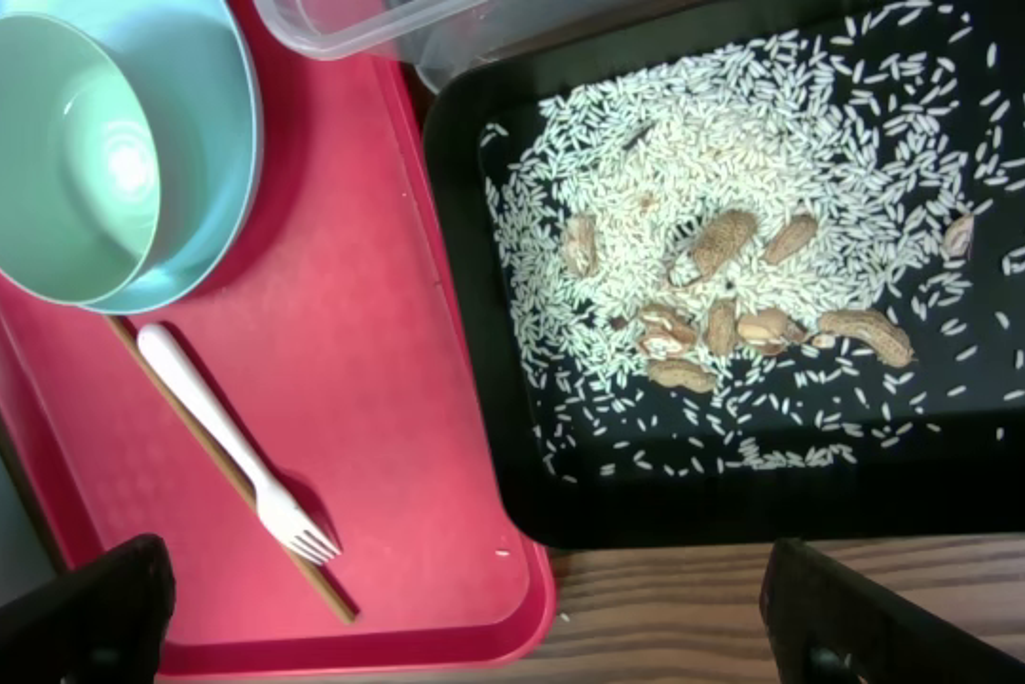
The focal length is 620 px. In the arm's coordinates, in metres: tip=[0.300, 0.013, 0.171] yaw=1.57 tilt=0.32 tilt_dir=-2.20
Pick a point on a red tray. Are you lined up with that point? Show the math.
Red tray: at (317, 325)
Where the gripper would land: (576, 326)
Offset right in the picture ≈ -0.123 m
Offset up in the picture ≈ -0.009 m
Picture right, in the arm's axes = (cos(yaw), sin(yaw)) = (cos(1.57), sin(1.57)) = (0.001, 1.000)
Picture up, in the arm's axes = (-sin(yaw), cos(yaw)) = (-1.000, 0.001)
Move = offset right · picture right + offset up · picture up = -0.123 · (0.001, 1.000) + (-0.009) · (-1.000, 0.001) = (0.009, -0.123) m
Goal = tip + move = (0.300, 0.013) + (0.009, -0.123) = (0.309, -0.110) m
Distance to move = √(0.009² + (-0.123)²) = 0.123 m
Lined up (within 0.02 m)? 0.123 ≥ 0.02, so no
